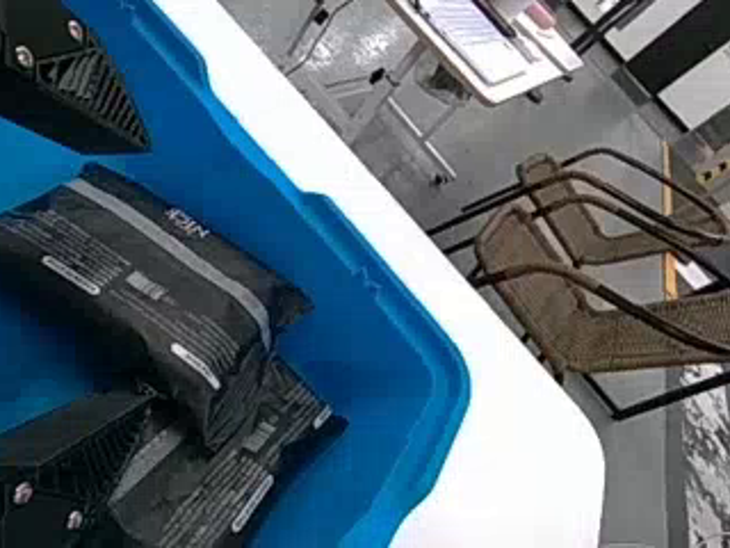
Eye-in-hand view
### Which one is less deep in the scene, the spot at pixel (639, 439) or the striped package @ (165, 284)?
The striped package @ (165, 284).

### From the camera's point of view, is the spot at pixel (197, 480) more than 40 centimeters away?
no

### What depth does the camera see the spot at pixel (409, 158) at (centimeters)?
Estimated at 221.4 centimeters.

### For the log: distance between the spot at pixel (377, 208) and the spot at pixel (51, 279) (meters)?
My estimate is 0.272 meters.

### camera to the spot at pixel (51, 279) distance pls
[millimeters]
It's about 179 millimeters away.

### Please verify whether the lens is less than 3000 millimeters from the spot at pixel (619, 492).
yes

